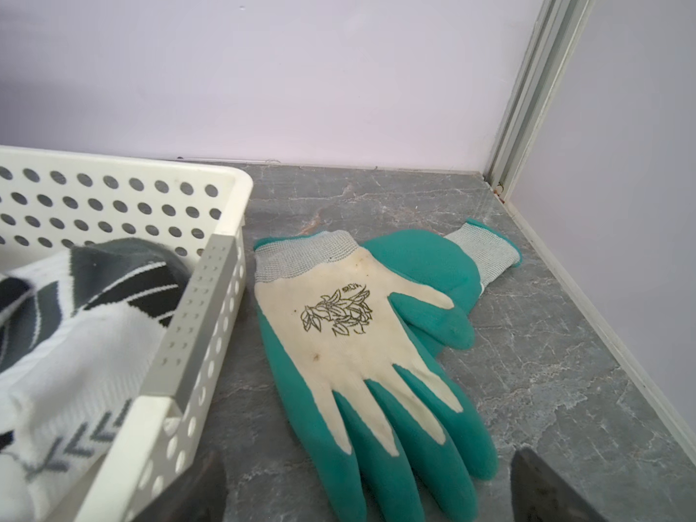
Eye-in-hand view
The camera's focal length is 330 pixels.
[INFO] fingertip distance (the white basket at (20, 202)): 0.26 metres
[INFO] TCP to the glove at (380, 417) along tool axis: 0.05 metres
